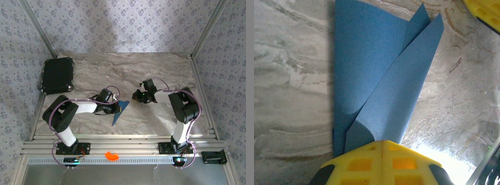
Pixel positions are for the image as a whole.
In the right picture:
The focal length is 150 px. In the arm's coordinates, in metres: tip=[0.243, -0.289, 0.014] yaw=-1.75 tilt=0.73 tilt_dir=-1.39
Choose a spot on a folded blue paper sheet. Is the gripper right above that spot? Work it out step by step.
Folded blue paper sheet: at (369, 77)
Going straight down, the gripper lands at: (379, 148)
Offset right in the image ~ -0.008 m
Offset up in the image ~ 0.045 m
Image right, in the arm's axes = (cos(yaw), sin(yaw)) = (cos(-1.75), sin(-1.75)) = (-0.178, -0.984)
Image up, in the arm's axes = (-sin(yaw), cos(yaw)) = (0.984, -0.178)
Move = offset right * image right + offset up * image up = -0.008 * (-0.178, -0.984) + 0.045 * (0.984, -0.178) = (0.046, 0.000) m
Goal = tip + move = (0.243, -0.289) + (0.046, 0.000) = (0.289, -0.289) m
Distance to move = sqrt(0.046**2 + 0.000**2) = 0.046 m
Lined up (within 0.02 m)? 0.046 >= 0.02, so no
